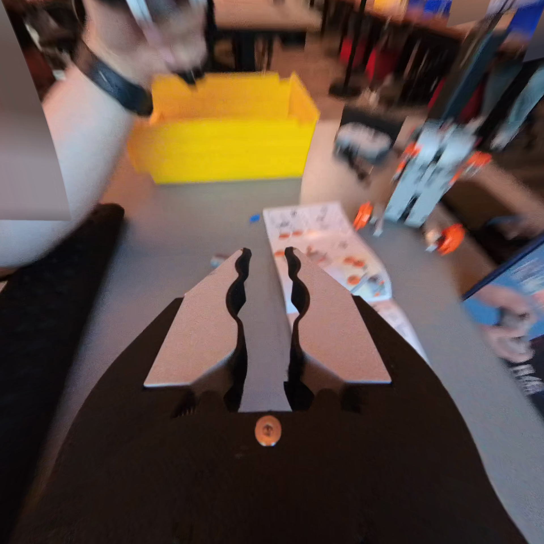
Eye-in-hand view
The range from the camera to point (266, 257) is 30.6 cm.
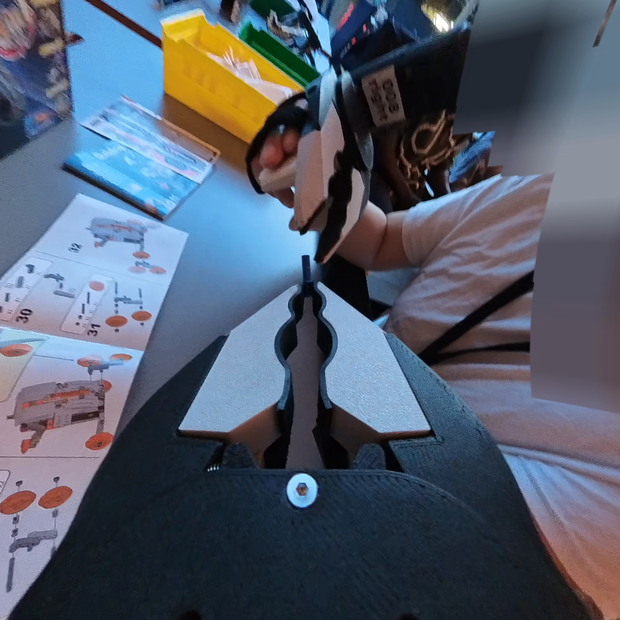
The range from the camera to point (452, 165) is 135.5 cm.
